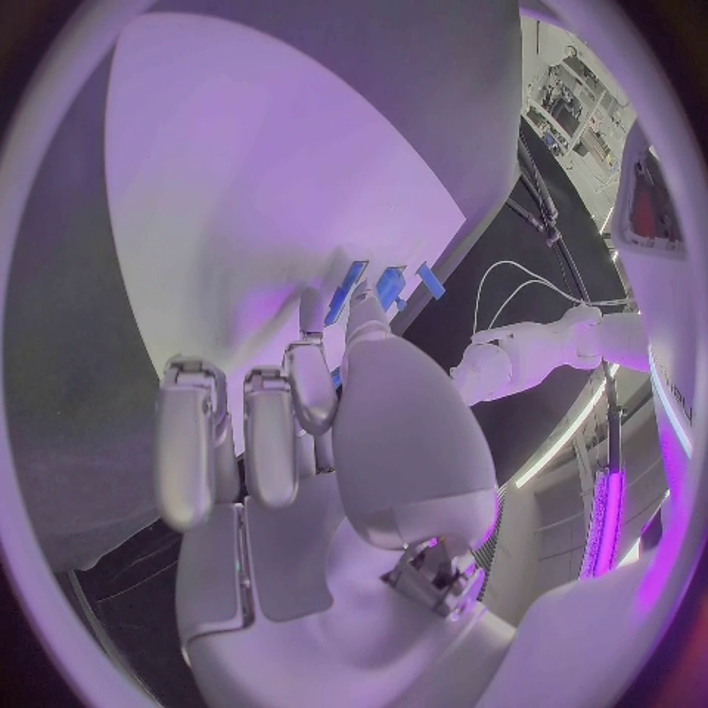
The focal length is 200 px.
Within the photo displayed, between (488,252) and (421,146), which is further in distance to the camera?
(488,252)

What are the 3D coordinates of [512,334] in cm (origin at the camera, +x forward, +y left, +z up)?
(30.8, -32.1, 3.1)

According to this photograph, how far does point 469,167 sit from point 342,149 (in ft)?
0.591

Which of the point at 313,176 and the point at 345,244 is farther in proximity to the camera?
the point at 345,244

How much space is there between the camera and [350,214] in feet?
0.339

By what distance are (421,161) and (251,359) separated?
16.4cm

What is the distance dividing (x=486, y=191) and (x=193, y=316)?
0.400 metres

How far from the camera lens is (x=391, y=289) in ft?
0.500

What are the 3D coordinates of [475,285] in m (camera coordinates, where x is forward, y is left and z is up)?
(0.632, -0.476, 0.203)

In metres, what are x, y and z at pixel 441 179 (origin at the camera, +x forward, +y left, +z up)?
(0.137, -0.082, 0.122)

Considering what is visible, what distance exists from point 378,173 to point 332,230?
3.7cm

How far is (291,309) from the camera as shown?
129 mm

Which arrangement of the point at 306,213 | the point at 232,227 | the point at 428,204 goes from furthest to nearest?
the point at 428,204
the point at 306,213
the point at 232,227

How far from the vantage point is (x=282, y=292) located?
11.1 centimetres

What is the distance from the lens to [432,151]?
10.4cm

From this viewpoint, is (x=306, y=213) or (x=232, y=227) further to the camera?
(x=306, y=213)

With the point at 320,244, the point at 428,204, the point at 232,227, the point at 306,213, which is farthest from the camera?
the point at 428,204

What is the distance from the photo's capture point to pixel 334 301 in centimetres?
14.7

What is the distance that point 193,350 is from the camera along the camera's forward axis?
0.284ft

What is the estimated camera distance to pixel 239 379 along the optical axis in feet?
0.466

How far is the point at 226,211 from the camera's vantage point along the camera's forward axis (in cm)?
5.6

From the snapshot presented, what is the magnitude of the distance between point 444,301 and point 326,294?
0.719 metres

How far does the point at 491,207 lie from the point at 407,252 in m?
0.383
